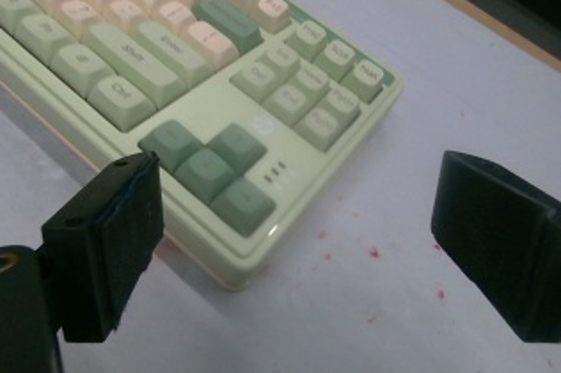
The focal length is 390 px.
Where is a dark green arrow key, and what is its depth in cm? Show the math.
Pixel: (208, 166)
Edge pixels: (189, 159), (220, 190)
Size in pixels = sqrt((220 - 189)**2 + (190 - 159)**2) = 44 px
Physical size ~ 1.7 cm
Distance from the camera = focal length * physical size / size in pixels = 390 * 1.7 / 44 = 15.1 cm
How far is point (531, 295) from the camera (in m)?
0.072
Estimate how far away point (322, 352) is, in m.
0.150
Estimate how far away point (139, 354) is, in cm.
13.0
